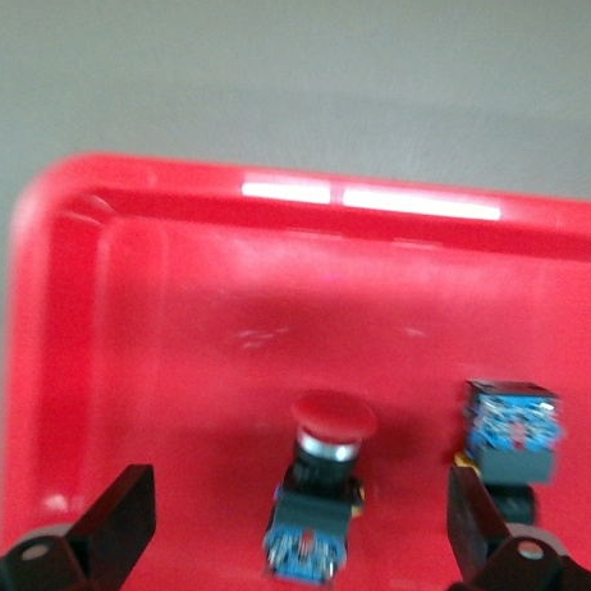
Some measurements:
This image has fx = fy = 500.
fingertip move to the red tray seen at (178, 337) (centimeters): left by 6.4, up by 3.3 and forward by 7.4
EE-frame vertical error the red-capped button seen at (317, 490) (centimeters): down by 2.9
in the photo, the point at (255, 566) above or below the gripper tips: below
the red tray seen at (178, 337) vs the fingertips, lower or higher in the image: higher
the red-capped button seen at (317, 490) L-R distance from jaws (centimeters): right by 0.3
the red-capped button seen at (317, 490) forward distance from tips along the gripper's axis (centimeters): 4.7
